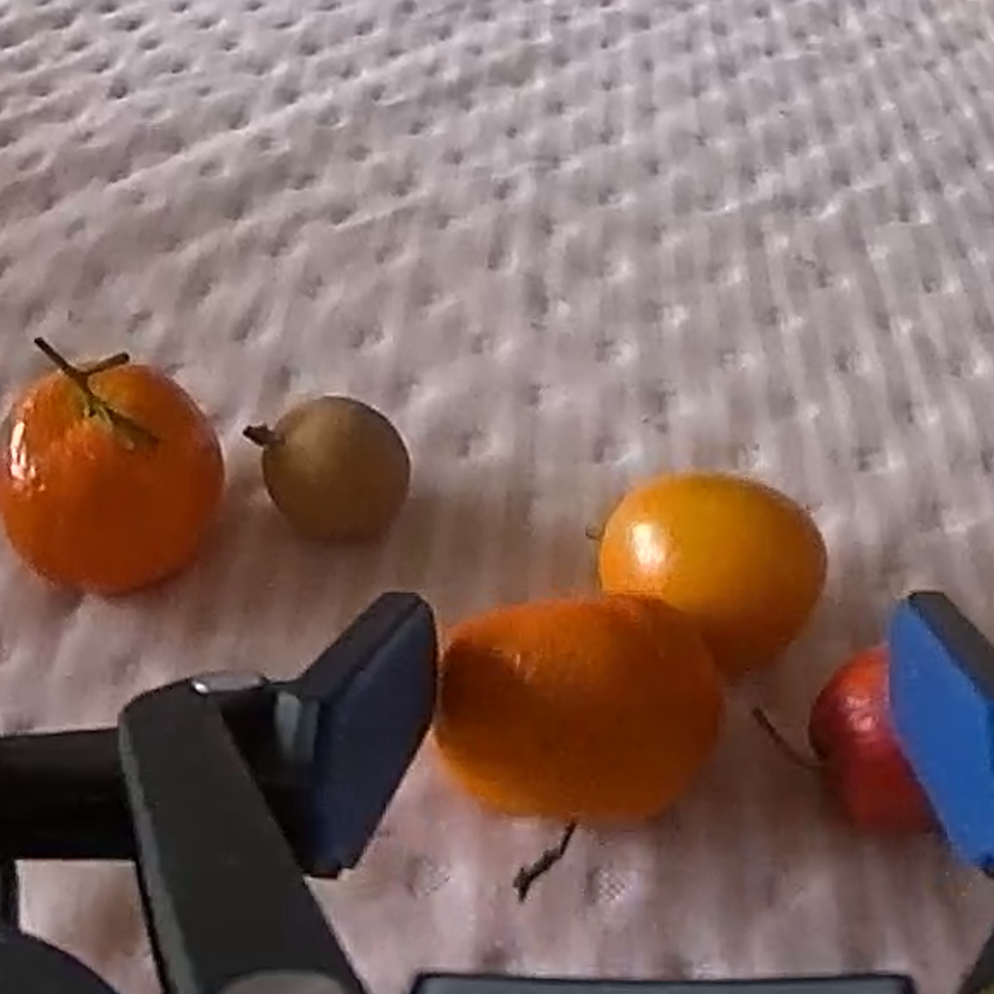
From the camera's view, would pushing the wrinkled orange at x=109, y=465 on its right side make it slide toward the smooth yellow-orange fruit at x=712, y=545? no
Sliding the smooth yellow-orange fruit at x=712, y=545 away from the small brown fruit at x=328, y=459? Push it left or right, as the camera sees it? right
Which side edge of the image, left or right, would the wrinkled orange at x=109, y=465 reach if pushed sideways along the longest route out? right
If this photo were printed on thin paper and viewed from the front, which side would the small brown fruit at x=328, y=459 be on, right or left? left
